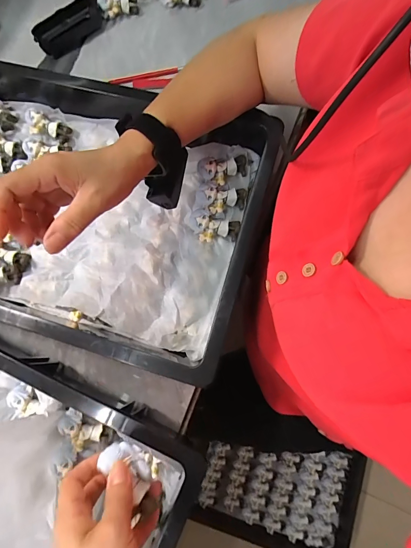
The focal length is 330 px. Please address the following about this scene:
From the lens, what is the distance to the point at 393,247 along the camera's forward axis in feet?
0.727

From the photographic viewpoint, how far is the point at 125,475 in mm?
251

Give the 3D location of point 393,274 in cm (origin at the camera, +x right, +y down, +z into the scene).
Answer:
(12.7, 0.1, 21.9)

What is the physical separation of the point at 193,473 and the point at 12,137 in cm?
48.1

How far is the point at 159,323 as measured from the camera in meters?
0.391

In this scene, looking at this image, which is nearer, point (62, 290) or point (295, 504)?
point (62, 290)

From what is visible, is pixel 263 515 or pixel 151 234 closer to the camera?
pixel 151 234

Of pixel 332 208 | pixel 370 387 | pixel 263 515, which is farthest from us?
pixel 263 515

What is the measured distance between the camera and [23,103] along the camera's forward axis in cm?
44.8

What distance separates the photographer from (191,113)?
316mm

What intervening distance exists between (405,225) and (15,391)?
0.413 meters

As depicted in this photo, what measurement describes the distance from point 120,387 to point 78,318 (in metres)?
0.103

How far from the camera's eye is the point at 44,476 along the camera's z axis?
1.160ft

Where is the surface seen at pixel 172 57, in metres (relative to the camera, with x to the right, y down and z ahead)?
(-0.049, -0.325, 0.489)

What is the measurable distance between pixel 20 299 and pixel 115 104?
0.273 m

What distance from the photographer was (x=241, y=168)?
411 mm

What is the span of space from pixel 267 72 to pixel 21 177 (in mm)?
245

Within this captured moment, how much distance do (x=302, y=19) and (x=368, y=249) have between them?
0.742 ft

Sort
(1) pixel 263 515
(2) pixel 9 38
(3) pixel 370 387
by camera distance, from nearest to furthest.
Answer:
(3) pixel 370 387 → (2) pixel 9 38 → (1) pixel 263 515

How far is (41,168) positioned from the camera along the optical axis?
26.1 centimetres

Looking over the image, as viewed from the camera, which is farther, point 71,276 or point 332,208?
point 71,276

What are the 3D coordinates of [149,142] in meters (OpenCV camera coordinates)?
(-0.053, -0.122, 0.304)

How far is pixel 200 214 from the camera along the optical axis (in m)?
0.396
